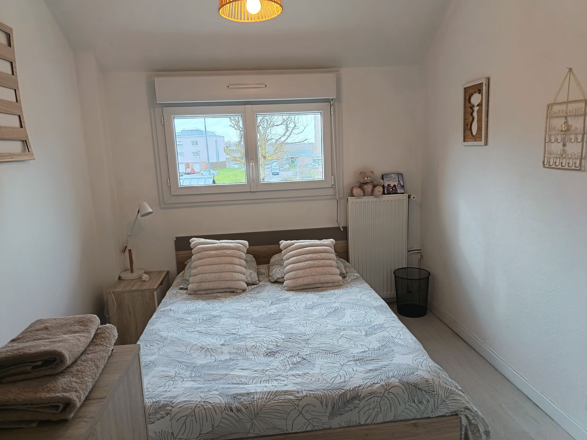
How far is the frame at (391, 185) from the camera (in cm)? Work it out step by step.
Edge pixels: (382, 186), (404, 186)
Real size ≈ 18.6 cm
Size in the image = 404 − 382 = 22 px
Focal length ≈ 410 px
Distance = focal length × real size ÷ size in the image = 410 × 18.6 ÷ 22 = 346.6 cm
